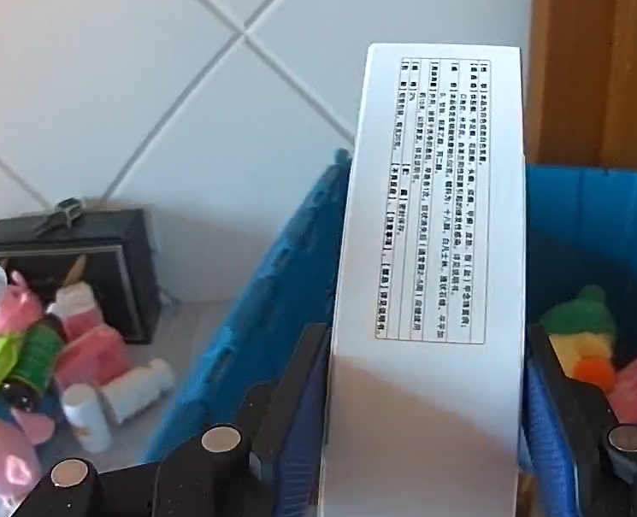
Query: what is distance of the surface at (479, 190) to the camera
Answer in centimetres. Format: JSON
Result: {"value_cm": 11.6}
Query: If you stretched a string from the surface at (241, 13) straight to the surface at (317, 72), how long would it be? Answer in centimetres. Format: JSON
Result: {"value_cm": 14.8}
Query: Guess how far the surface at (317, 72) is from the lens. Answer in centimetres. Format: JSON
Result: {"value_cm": 76.5}
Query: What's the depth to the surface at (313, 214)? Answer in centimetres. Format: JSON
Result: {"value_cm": 43.3}
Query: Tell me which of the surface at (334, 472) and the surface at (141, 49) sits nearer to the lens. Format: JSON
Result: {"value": "surface at (334, 472)"}
